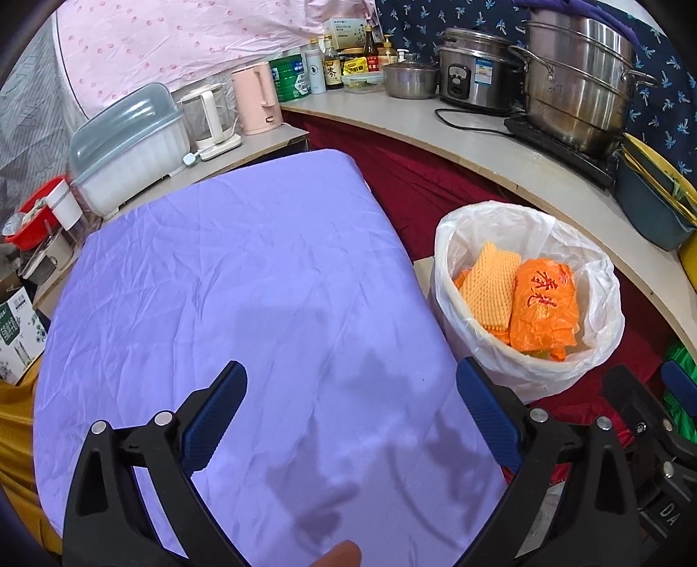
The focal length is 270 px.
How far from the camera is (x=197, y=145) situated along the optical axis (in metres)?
0.658

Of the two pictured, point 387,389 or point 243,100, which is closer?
point 387,389

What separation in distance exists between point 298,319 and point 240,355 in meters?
0.070

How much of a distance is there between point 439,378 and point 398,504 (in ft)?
0.383

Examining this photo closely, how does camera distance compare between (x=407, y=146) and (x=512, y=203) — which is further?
(x=407, y=146)

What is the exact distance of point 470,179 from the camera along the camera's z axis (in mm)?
434

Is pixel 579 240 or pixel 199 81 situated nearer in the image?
pixel 579 240

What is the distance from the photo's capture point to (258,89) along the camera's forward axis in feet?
2.086

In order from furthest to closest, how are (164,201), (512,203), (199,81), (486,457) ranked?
(199,81)
(164,201)
(512,203)
(486,457)

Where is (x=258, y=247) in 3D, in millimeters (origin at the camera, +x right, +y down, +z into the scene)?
(-120, -48, 339)

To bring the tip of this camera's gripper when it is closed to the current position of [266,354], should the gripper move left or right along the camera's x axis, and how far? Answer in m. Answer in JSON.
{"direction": "left", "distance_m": 0.079}

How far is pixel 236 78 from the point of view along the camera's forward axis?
23.72 inches

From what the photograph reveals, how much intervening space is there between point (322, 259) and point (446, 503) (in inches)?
11.25

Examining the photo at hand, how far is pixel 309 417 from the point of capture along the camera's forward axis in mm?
204

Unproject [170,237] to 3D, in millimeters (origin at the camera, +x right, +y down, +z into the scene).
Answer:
(-302, -78, 377)

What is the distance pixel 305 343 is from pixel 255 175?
380mm

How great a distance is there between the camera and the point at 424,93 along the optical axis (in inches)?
26.22

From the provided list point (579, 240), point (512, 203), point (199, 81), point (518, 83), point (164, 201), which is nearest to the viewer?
point (579, 240)

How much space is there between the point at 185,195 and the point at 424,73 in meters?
0.743

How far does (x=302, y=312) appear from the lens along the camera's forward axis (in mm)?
272

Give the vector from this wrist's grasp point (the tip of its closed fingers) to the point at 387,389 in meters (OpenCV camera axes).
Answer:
(0.033, 0.056, 0.086)

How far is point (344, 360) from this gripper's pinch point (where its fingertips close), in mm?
111

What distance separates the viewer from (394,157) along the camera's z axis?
0.611 meters

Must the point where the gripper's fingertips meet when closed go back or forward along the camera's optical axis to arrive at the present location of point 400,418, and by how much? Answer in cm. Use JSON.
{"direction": "forward", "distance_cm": 7.0}

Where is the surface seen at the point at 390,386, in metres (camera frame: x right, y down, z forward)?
(0.035, 0.089, 0.219)

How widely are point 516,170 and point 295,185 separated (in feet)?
1.276

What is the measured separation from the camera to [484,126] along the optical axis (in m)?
0.511
